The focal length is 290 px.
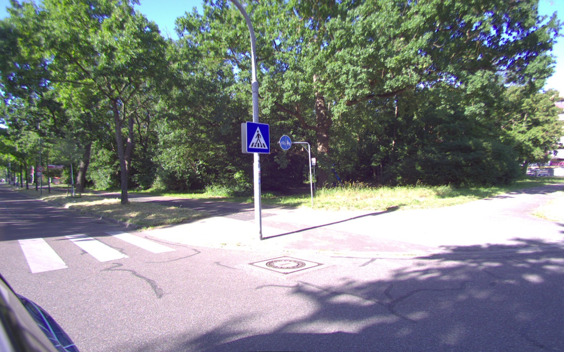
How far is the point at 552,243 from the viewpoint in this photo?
6.51 m

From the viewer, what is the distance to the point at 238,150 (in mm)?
21053

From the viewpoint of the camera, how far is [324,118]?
22072 millimetres

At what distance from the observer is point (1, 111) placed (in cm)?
2558

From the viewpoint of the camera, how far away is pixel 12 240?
7.50 meters

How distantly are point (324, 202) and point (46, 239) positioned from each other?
10.3 m

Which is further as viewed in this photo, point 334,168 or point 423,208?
point 334,168

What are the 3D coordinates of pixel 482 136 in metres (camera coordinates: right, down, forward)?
(20.74, -3.82, 29.65)

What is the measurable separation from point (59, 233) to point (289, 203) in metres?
9.13

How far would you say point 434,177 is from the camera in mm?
24574

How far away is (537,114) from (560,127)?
135 inches

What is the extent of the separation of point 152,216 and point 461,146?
25985 millimetres

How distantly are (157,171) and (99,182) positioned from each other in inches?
500

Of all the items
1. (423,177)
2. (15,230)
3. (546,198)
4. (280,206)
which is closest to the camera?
(15,230)

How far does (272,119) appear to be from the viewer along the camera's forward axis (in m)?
22.6

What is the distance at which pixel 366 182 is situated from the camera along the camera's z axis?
40.0m

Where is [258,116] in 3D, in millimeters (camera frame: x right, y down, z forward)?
(-1466, -4360, 22351)

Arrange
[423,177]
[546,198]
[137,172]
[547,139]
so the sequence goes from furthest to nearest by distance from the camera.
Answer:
1. [137,172]
2. [547,139]
3. [423,177]
4. [546,198]

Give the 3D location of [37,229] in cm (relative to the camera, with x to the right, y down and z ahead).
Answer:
(-779, 173, 952)

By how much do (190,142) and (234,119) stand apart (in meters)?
2.95

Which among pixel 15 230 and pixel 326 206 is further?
pixel 326 206

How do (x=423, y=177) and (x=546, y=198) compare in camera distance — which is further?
(x=423, y=177)

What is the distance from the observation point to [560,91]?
3327 cm
